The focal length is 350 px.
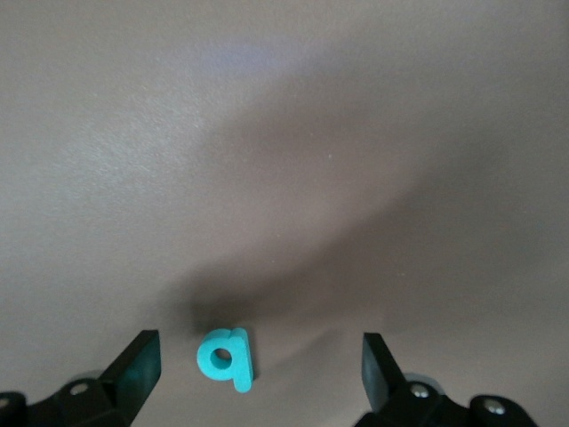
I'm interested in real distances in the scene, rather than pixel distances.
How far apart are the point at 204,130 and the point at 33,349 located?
14.1 cm

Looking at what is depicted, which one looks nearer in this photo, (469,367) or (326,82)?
(326,82)

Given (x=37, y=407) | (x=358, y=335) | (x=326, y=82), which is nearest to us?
(x=37, y=407)

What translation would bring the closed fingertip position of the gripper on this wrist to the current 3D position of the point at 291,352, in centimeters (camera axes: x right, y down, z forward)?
(1.3, 0.9, 0.8)

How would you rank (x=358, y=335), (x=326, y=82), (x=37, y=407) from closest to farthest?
(x=37, y=407)
(x=326, y=82)
(x=358, y=335)

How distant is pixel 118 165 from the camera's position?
5.98 inches

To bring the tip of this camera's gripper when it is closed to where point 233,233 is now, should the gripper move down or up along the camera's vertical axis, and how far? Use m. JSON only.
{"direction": "up", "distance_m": 0.051}

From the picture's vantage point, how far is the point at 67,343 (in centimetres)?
17.1

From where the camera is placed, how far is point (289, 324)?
16.8 centimetres

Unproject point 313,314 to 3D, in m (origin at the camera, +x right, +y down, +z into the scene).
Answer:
(0.013, 0.048, 0.167)

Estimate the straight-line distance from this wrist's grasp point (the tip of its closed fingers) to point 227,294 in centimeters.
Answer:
2.8

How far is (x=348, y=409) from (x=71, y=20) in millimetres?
221

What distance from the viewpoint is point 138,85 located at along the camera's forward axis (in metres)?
0.144

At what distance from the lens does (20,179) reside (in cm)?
15.3

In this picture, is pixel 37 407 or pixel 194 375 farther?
pixel 194 375

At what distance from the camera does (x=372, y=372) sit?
128 mm

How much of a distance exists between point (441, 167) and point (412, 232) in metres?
0.032

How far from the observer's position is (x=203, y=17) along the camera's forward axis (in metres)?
0.139

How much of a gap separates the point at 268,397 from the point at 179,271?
81mm

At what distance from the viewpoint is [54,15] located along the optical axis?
13.9 centimetres

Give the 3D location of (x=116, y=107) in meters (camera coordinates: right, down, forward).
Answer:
(-0.073, -0.046, 0.146)

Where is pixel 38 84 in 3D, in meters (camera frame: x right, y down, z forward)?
(-0.105, -0.055, 0.144)

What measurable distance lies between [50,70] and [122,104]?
3.2 centimetres

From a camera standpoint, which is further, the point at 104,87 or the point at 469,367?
the point at 469,367

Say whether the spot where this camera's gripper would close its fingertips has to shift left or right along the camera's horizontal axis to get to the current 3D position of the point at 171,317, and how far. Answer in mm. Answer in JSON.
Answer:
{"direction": "left", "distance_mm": 46}

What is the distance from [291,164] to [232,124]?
0.030 meters

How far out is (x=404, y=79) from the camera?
14.4 centimetres
